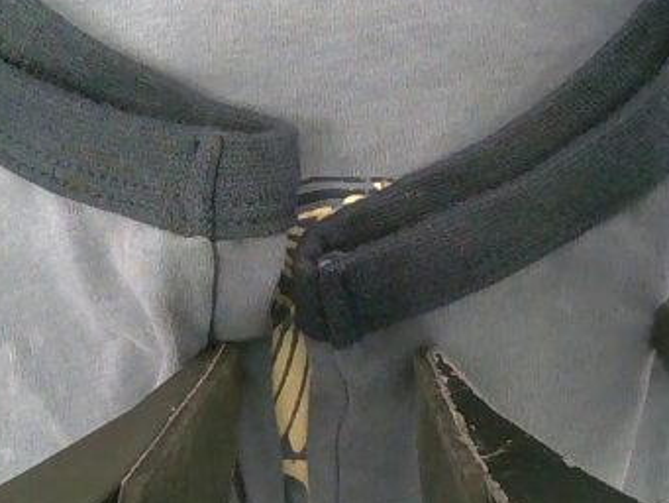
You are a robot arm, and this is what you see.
The distance from the camera to pixel (x=354, y=211) is 13.8 centimetres.
As the crow flies, pixel (x=558, y=57) to pixel (x=503, y=144) is 2.1 centimetres.
The estimated depth of pixel (x=256, y=256) from the camera is 13.7 centimetres.
From where the picture was taken, pixel (x=503, y=144) is about 13.9 centimetres away.
Pixel (x=520, y=274) has a depth from the camera of 14.4 centimetres.
